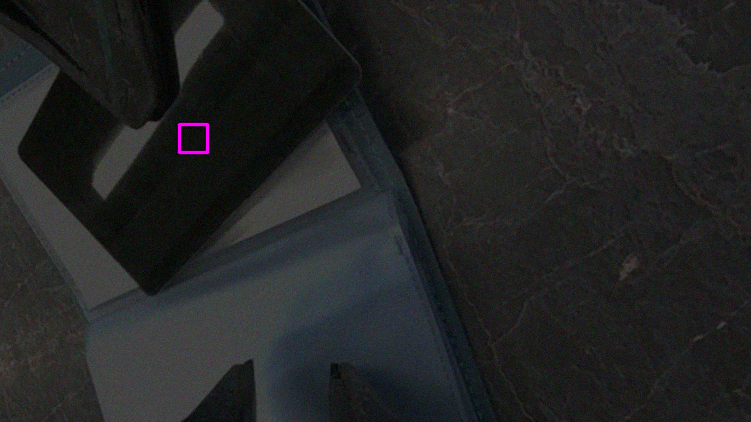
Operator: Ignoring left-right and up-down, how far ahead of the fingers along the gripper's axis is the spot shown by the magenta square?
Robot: 4.3 centimetres from the fingertips.
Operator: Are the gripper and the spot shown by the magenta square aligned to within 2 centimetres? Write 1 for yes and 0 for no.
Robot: 0
